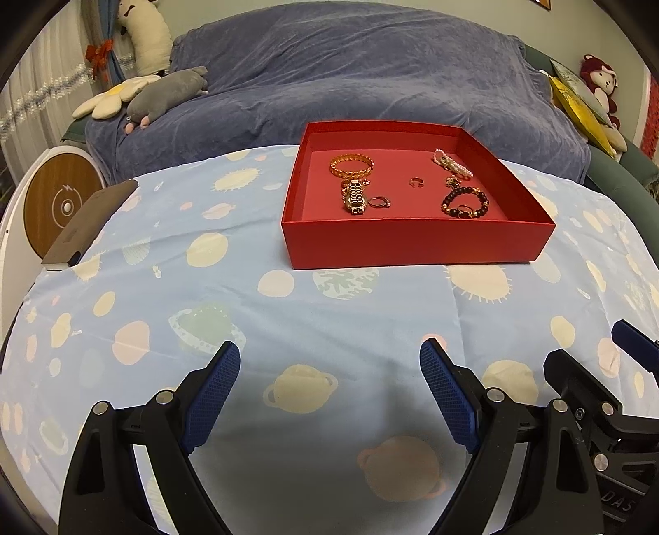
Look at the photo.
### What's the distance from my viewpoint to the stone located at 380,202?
26.1 cm.

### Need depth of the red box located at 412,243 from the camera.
18.4 cm.

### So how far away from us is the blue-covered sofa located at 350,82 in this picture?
72.1 cm.

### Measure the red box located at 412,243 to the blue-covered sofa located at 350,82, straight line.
85.9 cm.

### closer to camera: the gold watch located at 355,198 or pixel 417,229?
Pixel 417,229.

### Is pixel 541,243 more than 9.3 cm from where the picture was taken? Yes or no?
Yes.

